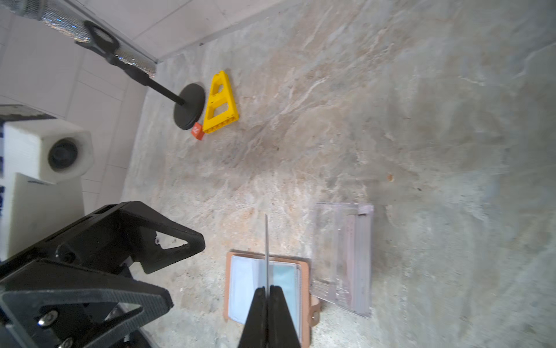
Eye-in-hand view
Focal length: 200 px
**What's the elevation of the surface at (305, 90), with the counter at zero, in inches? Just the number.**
0.0

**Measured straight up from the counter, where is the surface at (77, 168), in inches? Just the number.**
9.7

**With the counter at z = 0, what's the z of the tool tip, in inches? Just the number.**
7.9

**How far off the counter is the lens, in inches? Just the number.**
11.4

